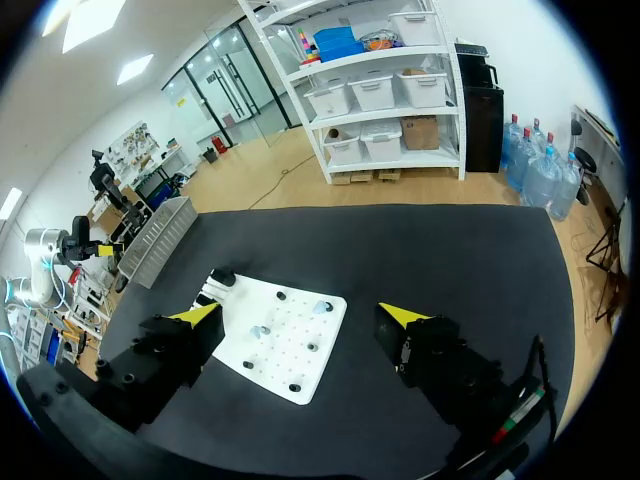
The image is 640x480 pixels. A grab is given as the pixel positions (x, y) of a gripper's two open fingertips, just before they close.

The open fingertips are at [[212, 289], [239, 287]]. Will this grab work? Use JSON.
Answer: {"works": false, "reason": "slips"}

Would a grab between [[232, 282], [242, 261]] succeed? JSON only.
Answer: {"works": false, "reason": "finger_hits_object"}

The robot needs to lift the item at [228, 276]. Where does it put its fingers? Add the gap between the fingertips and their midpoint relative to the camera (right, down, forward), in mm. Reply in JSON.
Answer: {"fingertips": [[214, 283], [241, 279]], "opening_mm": 71, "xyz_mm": [-156, 94, 386]}

